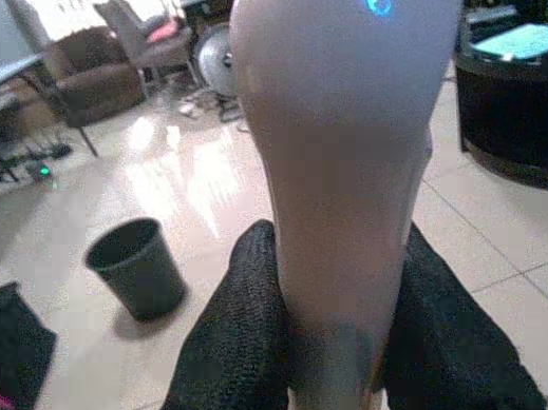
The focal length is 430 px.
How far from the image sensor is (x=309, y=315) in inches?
2.52

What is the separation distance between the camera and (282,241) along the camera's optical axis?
0.06 meters

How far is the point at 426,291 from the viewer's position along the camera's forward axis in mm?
71

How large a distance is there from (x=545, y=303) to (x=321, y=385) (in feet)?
3.42

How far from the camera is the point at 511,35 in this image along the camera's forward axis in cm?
122.9

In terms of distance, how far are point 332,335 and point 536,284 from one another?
108.8 centimetres

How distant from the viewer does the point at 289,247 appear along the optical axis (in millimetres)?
61

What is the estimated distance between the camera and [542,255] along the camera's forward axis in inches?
40.28

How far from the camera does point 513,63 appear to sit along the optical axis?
1078 mm

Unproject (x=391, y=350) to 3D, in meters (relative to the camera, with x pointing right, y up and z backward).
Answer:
(0.022, -0.027, -0.080)

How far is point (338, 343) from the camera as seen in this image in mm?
65

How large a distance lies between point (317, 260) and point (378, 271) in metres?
0.01

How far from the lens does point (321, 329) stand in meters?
0.06

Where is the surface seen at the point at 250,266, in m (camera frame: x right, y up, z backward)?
(-0.004, -0.010, -0.070)

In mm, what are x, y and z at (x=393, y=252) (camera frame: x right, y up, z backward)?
(18, -7, -63)
